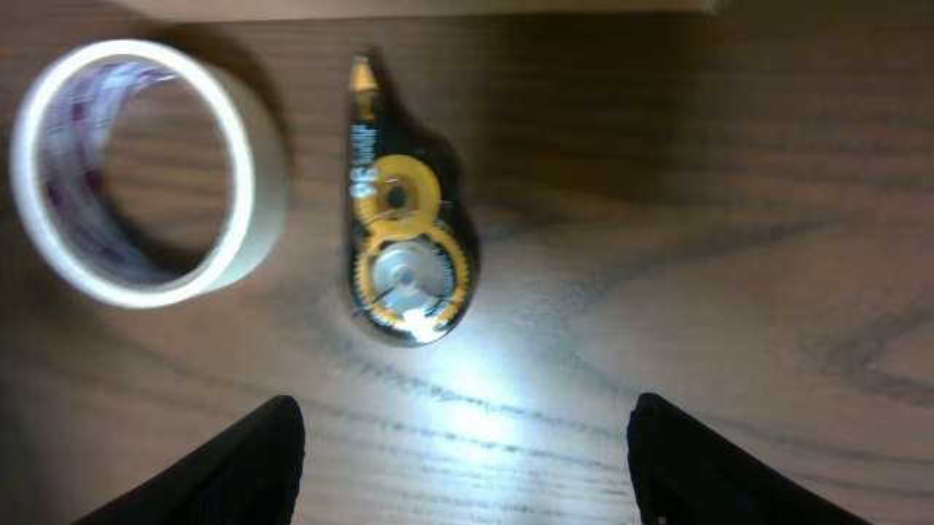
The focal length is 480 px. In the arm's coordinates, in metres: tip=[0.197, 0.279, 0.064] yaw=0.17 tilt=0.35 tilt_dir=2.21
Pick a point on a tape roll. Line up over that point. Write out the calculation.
Tape roll: at (79, 94)
Going straight down, the gripper lands at: (498, 331)
Offset right in the picture ~ -0.145 m
Offset up in the picture ~ 0.084 m
Picture right, in the arm's axes = (cos(yaw), sin(yaw)) = (cos(0.17), sin(0.17)) = (0.986, 0.169)
Picture up, in the arm's axes = (-sin(yaw), cos(yaw)) = (-0.169, 0.986)
Move = offset right * picture right + offset up * picture up = -0.145 * (0.986, 0.169) + 0.084 * (-0.169, 0.986) = (-0.157, 0.058) m
New position = tip + move = (0.197, 0.279) + (-0.157, 0.058) = (0.040, 0.337) m
Length of the move = sqrt((-0.157)**2 + 0.058**2) = 0.167 m
Lined up to begin with (within 0.02 m)? 0.167 >= 0.02, so no
